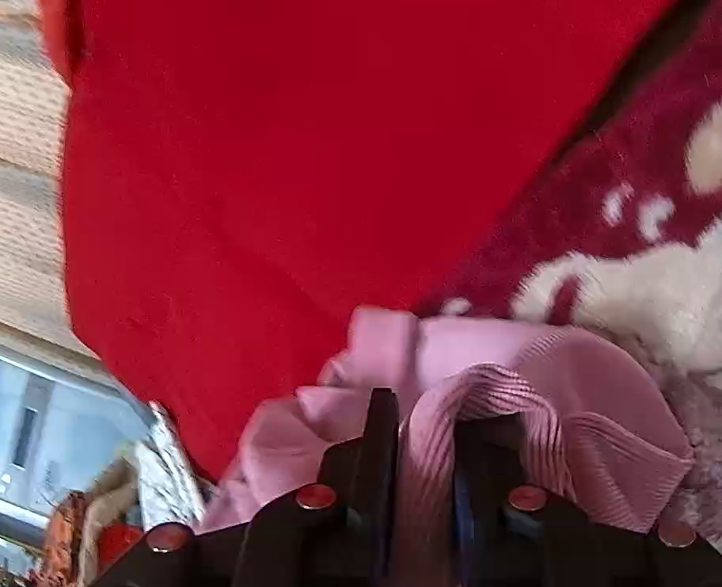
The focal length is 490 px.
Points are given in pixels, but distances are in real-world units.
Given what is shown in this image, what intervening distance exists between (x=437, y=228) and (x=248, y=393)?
1.277 ft

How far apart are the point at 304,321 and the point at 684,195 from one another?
15.06 inches

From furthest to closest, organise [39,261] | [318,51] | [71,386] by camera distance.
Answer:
1. [71,386]
2. [39,261]
3. [318,51]

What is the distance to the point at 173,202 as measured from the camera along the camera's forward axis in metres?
0.524

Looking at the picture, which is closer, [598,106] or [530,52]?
[598,106]

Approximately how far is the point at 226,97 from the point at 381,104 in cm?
16.8

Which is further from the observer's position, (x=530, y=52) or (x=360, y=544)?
(x=530, y=52)

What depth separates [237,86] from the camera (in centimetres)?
39.0

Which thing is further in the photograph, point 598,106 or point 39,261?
point 39,261

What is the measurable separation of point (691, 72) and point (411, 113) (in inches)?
7.52

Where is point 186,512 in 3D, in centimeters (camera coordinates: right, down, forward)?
(-33.0, 40.2, 79.6)

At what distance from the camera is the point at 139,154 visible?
520 millimetres

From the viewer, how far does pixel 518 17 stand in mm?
234

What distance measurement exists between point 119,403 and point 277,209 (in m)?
1.227

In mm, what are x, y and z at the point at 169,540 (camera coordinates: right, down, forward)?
(-33, 41, 70)

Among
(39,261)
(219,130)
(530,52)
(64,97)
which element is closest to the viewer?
(530,52)

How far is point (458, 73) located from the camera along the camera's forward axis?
274 millimetres

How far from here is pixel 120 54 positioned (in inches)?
17.84

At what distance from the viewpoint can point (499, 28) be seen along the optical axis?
0.243m

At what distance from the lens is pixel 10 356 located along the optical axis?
4.045 ft

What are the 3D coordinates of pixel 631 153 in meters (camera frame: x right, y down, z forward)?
(0.111, -0.058, 0.173)

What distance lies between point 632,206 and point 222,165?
0.383m

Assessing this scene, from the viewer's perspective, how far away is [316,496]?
0.269ft
